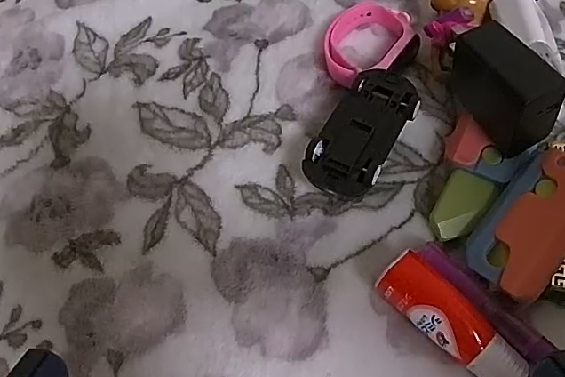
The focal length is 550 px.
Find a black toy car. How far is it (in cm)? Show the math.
Position in the image: (345, 159)
Endpoints: (333, 112), (389, 152)
Size in pixels = sqrt((389 - 333)**2 + (152 - 112)**2) = 69 px
Physical size ~ 3.4 cm
Depth = focal length * physical size / size in pixels = 550 * 3.4 / 69 = 27.1 cm
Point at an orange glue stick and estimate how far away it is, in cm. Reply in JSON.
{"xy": [409, 284], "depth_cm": 21.7}
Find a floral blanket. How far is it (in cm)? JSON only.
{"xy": [39, 119], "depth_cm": 30.9}
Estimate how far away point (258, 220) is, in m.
0.264
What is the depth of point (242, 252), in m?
0.256
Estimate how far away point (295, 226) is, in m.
0.261
